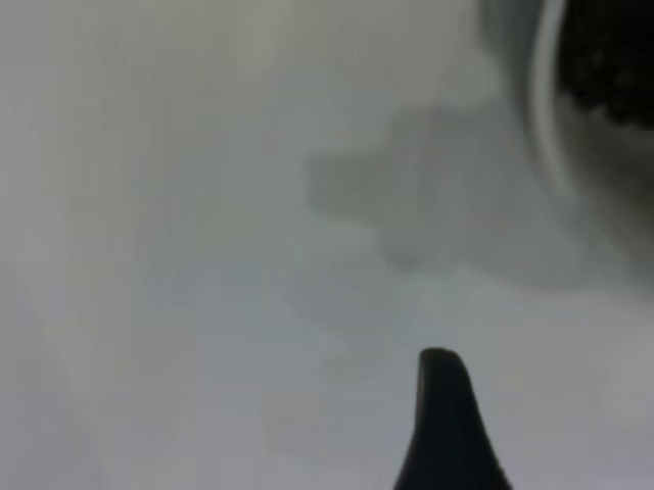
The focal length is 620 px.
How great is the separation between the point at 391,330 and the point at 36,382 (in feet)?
0.644

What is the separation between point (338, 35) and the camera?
196 mm

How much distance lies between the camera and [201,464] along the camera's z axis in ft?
1.071

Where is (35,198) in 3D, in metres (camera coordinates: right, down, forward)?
(-0.124, -0.023, 0.263)

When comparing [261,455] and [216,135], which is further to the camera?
[261,455]

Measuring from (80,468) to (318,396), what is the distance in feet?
0.542

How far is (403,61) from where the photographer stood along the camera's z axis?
195 millimetres

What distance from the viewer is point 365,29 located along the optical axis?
19.3cm

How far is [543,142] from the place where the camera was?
0.642ft

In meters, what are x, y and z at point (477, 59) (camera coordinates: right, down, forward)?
(0.043, -0.058, 0.189)

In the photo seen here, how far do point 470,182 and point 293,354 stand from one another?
0.364 ft

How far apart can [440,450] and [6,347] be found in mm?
291

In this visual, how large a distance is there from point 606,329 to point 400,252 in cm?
7.8

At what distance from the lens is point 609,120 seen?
188 mm

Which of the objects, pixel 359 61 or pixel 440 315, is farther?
pixel 440 315

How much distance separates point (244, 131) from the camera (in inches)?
8.71

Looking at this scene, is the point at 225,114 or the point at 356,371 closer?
the point at 225,114

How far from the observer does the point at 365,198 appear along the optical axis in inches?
8.75

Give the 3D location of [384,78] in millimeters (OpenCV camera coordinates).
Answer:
(16, -55, 199)

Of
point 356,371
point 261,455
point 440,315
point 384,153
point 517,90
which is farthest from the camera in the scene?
point 261,455

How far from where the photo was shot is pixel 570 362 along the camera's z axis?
0.236 m

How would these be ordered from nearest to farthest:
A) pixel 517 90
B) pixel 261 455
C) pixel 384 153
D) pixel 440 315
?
pixel 517 90, pixel 384 153, pixel 440 315, pixel 261 455

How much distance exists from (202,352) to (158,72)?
0.414 ft
